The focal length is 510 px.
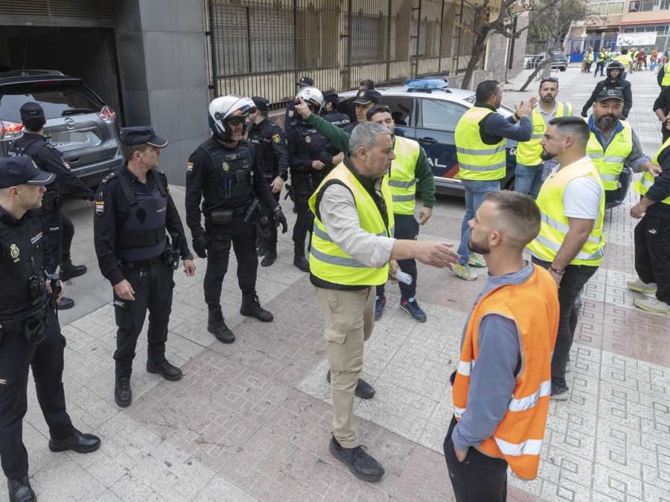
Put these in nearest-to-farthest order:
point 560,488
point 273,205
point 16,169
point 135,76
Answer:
point 16,169, point 560,488, point 273,205, point 135,76

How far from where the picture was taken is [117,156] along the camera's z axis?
6.60m

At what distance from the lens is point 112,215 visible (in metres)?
3.19

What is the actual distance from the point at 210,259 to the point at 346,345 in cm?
185

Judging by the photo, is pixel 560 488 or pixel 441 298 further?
pixel 441 298

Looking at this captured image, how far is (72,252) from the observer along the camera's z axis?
5.78 meters

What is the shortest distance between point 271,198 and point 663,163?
339 centimetres

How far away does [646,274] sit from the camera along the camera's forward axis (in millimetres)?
5223

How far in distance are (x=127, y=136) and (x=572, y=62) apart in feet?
222

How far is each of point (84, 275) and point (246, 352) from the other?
2.38 metres

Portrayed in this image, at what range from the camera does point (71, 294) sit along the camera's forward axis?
499cm

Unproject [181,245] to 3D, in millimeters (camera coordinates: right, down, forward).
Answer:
(-1140, -44, 3708)

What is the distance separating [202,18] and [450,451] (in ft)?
26.1

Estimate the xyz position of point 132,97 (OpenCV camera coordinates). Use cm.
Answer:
(-308, -232, 756)

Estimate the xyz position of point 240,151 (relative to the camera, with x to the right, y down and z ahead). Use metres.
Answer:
(-0.78, -0.82, 4.11)

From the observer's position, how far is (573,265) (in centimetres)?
344

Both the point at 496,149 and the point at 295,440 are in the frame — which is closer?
the point at 295,440

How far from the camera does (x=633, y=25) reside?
65.7 m

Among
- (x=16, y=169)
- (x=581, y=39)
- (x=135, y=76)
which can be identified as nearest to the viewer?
(x=16, y=169)

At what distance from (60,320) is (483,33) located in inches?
557

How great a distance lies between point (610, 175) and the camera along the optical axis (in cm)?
525

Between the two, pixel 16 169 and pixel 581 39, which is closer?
pixel 16 169

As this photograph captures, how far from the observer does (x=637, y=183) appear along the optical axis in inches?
195
